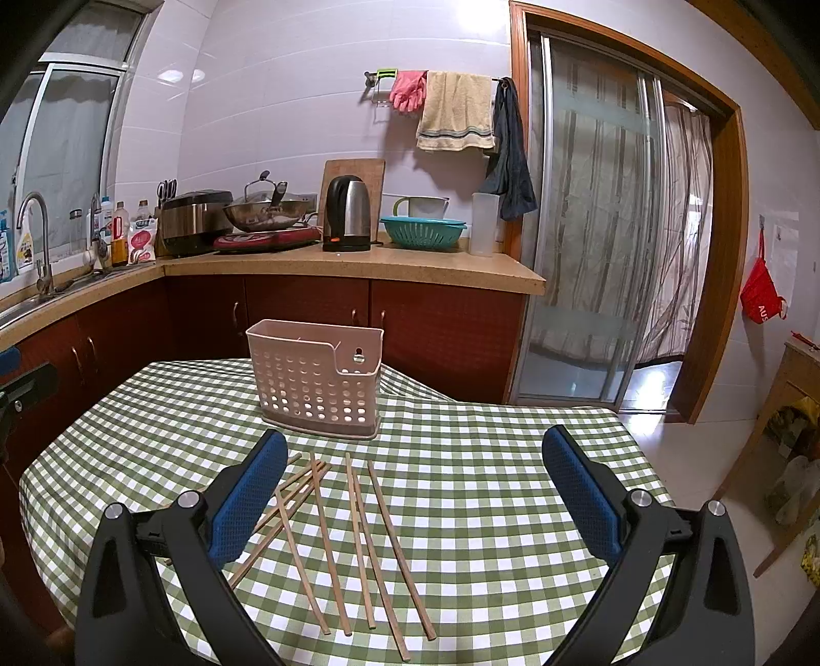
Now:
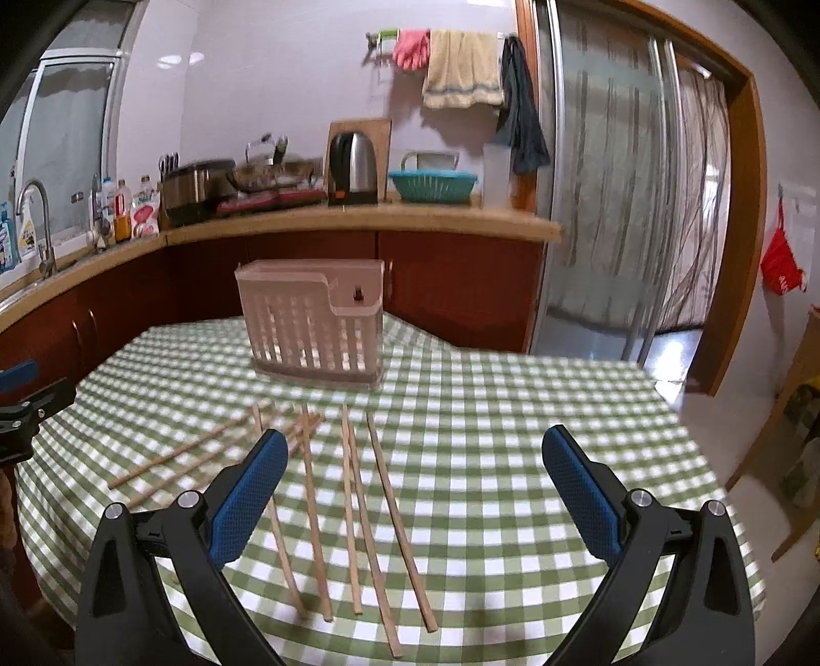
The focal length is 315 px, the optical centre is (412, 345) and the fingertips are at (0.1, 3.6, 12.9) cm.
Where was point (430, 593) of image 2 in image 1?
[429, 610]
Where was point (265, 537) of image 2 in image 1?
[288, 569]
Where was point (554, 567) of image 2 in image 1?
[529, 589]
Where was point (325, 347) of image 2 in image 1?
[329, 403]
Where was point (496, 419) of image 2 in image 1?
[480, 467]
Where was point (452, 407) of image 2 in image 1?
[441, 455]
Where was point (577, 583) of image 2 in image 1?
[547, 602]
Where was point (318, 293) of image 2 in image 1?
[325, 355]
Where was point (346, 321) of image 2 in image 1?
[350, 382]
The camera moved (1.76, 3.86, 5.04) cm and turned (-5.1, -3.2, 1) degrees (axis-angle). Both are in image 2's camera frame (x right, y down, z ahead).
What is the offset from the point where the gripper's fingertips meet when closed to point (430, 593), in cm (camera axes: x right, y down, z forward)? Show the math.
Same point in image 1: (429, 610)
Lens distortion: too large to triangulate
Depth by eye: about 16.9 cm
Right of the camera: about 1.2 cm
Down from the camera: about 17.4 cm
From the fingertips = (right, down, depth) - fingertips = (1.2, 17.4, 16.9) - (0.1, 3.6, 12.9) = (1.1, 13.8, 4.0) cm
If I closed now, would that point be between the fingertips? no
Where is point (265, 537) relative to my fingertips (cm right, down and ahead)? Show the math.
Same point in image 1: (288, 569)
Lens distortion: significant, but it mostly cancels in the depth
With the camera's turn undone = (288, 569) rotated by (5.1, 3.2, -1) degrees = (318, 527)
Disparity in x = 318 - 265 = 53 px
Pixels from centre = 318 - 412 = -94 px
Depth = (focal length * move right - pixels from centre * move ahead) / disparity = (315 * 1.76 - (-94) * 5.04) / 53 = (554.4 - (-473.76)) / 53 = 1028.16 / 53 = 19.4 cm
Right of the camera: about -11.6 cm
Down from the camera: about 15.2 cm
From the fingertips = (right, down, depth) - fingertips = (-11.6, 15.2, 19.4) - (0.1, 3.6, 12.9) = (-11.7, 11.6, 6.5) cm
If I closed now, would that point be between the fingertips? no
